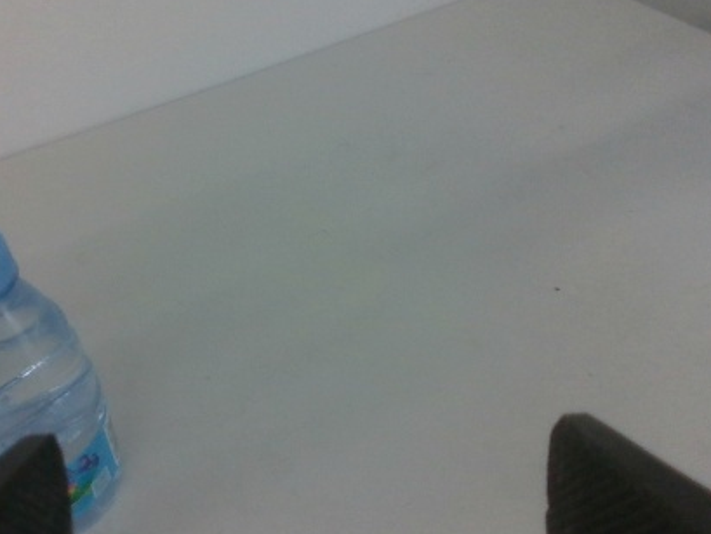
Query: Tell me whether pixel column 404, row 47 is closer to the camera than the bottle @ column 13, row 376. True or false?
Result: false
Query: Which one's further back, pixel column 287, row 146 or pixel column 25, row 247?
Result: pixel column 287, row 146
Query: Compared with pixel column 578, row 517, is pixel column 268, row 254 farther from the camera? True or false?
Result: true
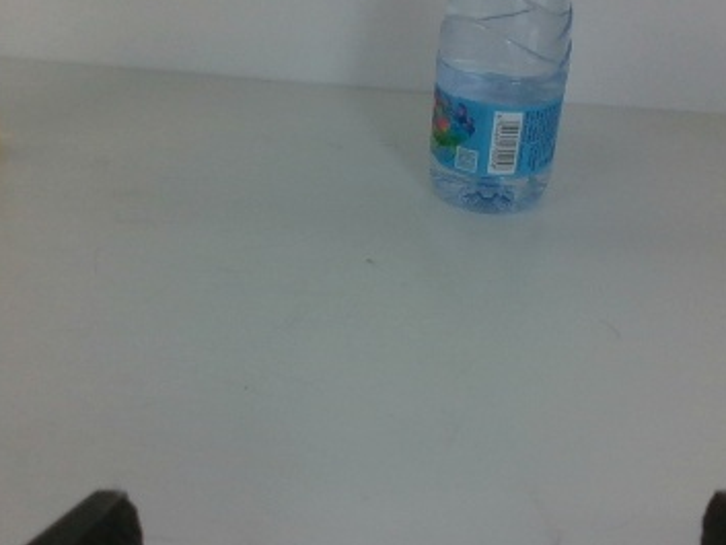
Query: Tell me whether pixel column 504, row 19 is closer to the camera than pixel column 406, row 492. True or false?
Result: false
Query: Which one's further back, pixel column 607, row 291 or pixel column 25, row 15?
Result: pixel column 25, row 15
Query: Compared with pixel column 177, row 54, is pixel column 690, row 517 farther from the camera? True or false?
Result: false
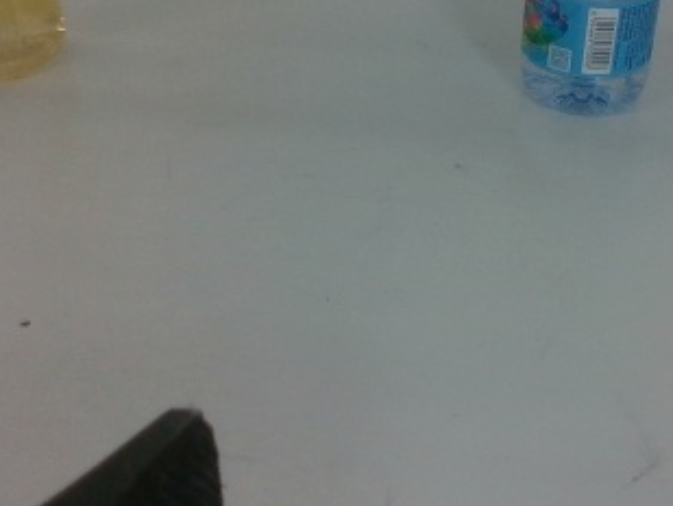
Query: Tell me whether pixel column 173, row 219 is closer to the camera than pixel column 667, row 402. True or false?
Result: false
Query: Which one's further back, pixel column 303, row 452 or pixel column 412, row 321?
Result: pixel column 412, row 321
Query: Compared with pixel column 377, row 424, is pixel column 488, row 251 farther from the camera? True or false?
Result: true
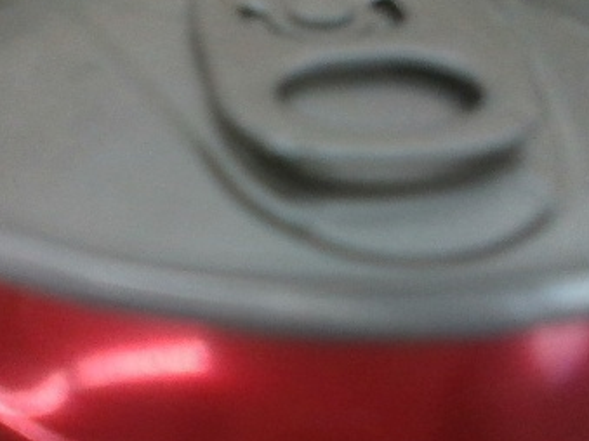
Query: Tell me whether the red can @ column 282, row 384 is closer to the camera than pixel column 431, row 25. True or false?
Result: true
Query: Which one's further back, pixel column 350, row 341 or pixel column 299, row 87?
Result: pixel column 299, row 87
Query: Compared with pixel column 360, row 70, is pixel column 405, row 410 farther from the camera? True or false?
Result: false
